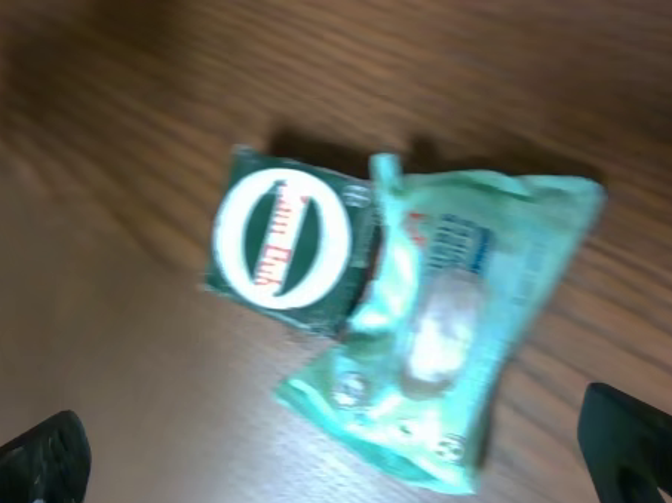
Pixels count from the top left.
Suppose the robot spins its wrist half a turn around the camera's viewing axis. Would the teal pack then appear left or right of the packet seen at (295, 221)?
left
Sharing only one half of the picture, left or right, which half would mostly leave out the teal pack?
left
